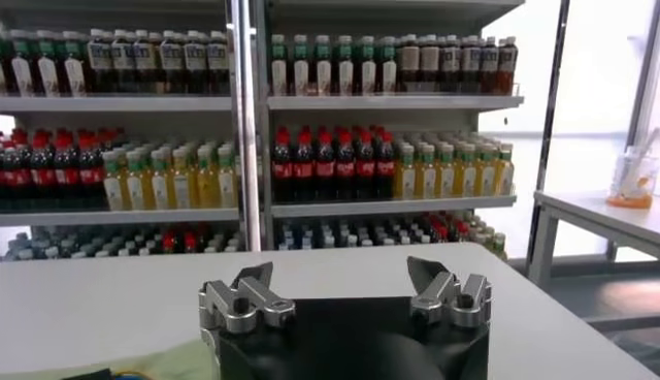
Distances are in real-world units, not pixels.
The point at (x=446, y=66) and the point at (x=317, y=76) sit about 0.44 m from each other.
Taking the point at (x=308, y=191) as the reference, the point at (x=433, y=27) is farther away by 0.22 m.
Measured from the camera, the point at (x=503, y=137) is 1.72 m away.
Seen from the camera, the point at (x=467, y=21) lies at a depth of 1.38 m.
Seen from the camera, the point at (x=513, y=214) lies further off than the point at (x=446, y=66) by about 0.68 m.
